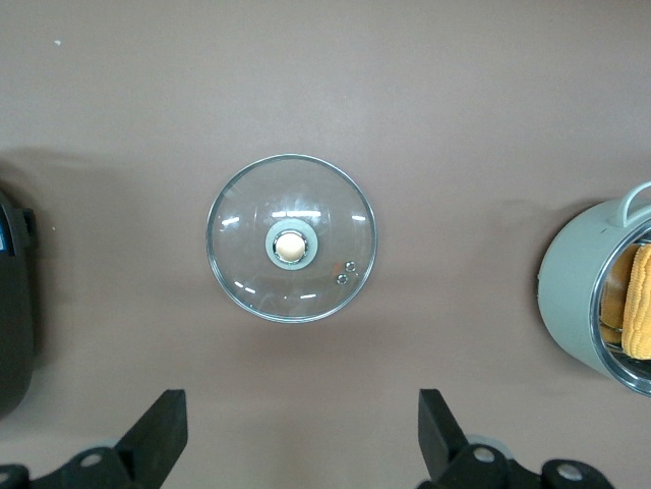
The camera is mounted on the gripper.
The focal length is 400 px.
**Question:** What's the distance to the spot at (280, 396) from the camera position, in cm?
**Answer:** Around 59.6 centimetres.

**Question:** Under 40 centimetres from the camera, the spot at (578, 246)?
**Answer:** No.

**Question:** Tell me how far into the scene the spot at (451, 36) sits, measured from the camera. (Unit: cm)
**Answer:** Around 52.8 centimetres.

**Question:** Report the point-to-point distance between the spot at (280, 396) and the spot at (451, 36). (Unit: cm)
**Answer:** Around 56.8 centimetres.

